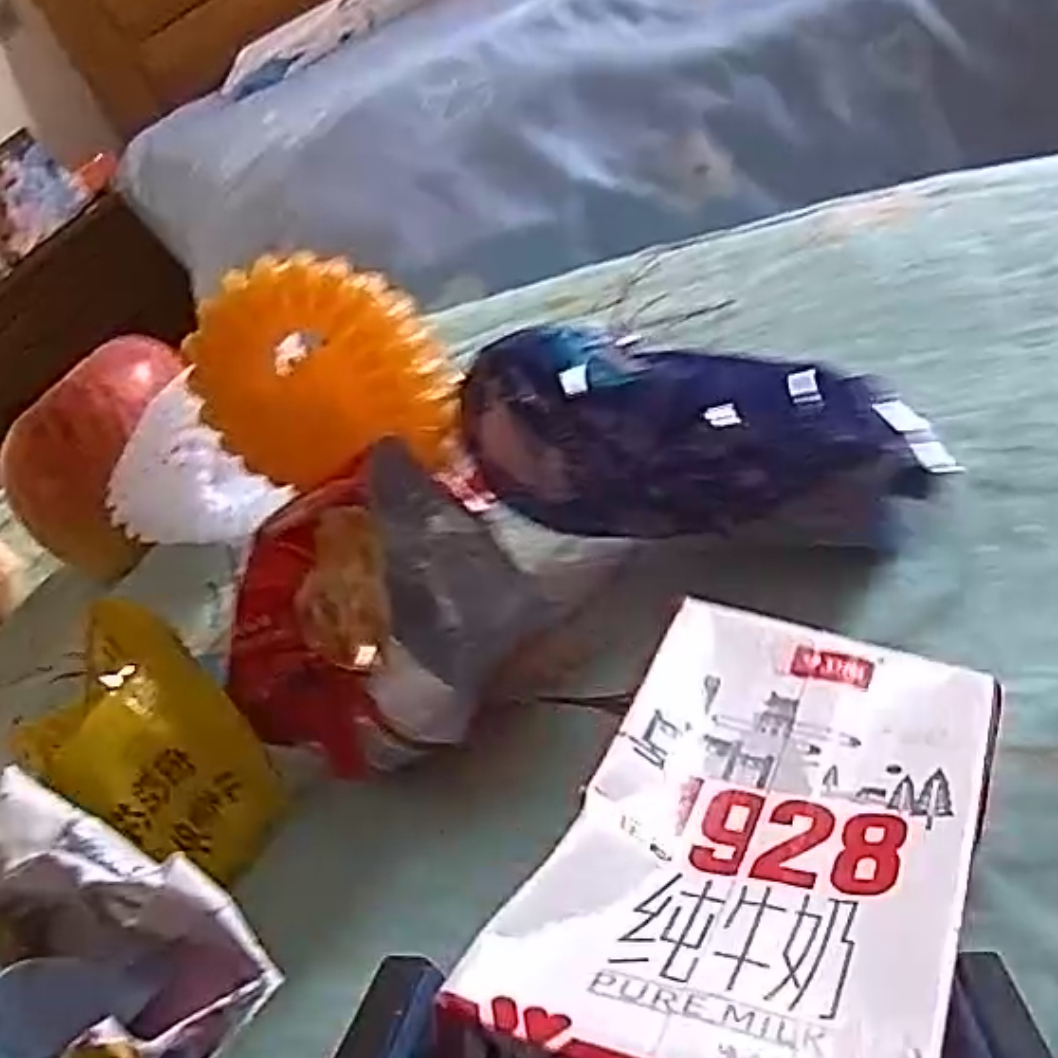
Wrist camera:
### To make the yellow plastic packet at (156, 753) bump the dark blue foil wrapper by a sideways shove, should the shove go rightward or leftward, as the camera sees it?
rightward

### Once the picture is rotated 180 degrees, which would have the smaller top-origin y pixel value, the dark blue foil wrapper or the yellow plastic packet at (156, 753)?
the yellow plastic packet

### To bring the dark blue foil wrapper into the middle of the view after focusing on the yellow plastic packet at (156, 753), should I tell the operator to pan left or right?
right

### Going from the top of the image toward the bottom, which do you get to later: the yellow plastic packet at (156, 753) or the dark blue foil wrapper?
the yellow plastic packet

